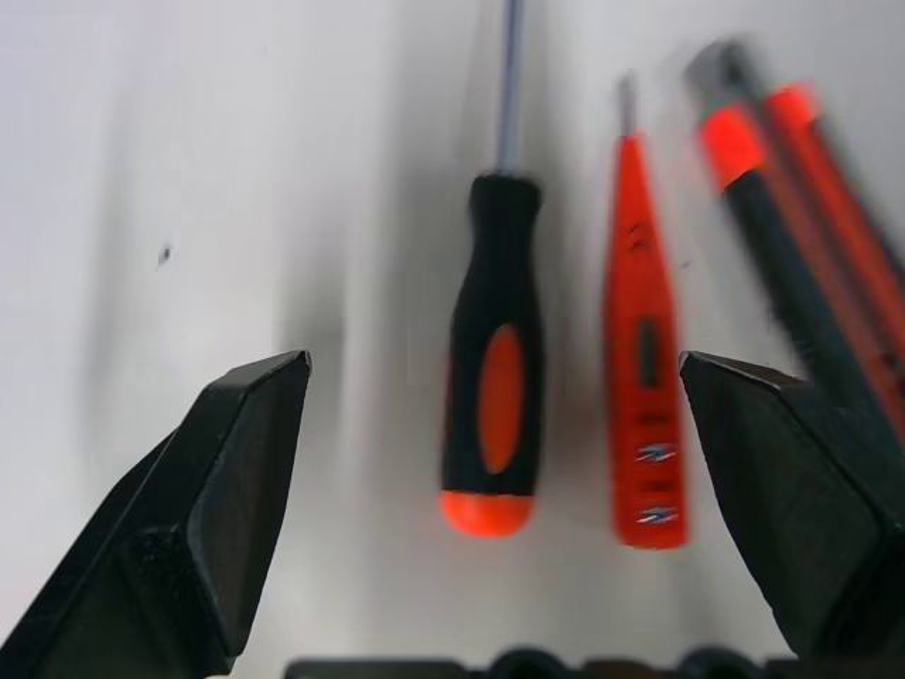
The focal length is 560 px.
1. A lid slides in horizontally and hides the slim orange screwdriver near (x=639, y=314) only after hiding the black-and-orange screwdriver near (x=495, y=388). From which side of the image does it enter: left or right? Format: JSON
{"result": "left"}
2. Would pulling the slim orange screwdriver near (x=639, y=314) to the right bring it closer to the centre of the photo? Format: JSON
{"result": "no"}
